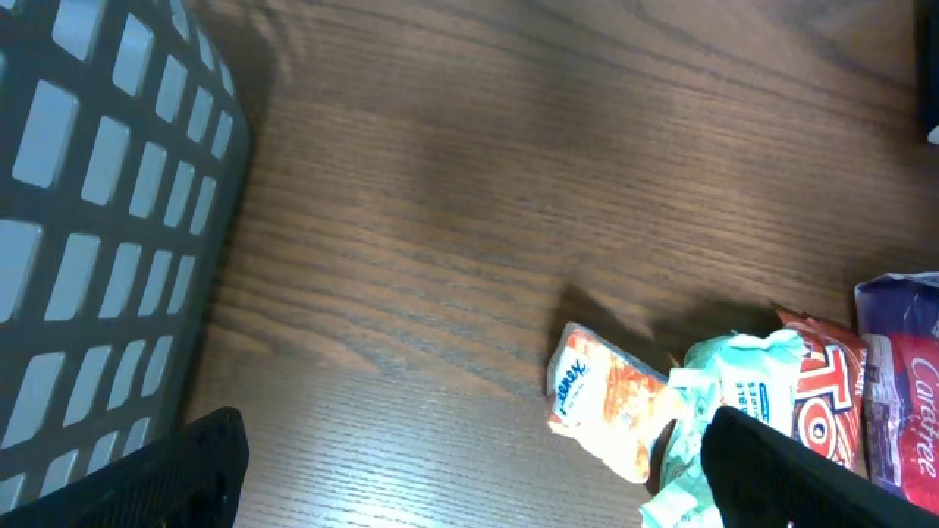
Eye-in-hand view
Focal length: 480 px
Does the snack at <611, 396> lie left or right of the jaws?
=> right
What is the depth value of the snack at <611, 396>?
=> 21.6 cm
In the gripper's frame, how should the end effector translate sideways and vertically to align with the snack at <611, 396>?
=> 6.3 cm to the right, 7.7 cm down
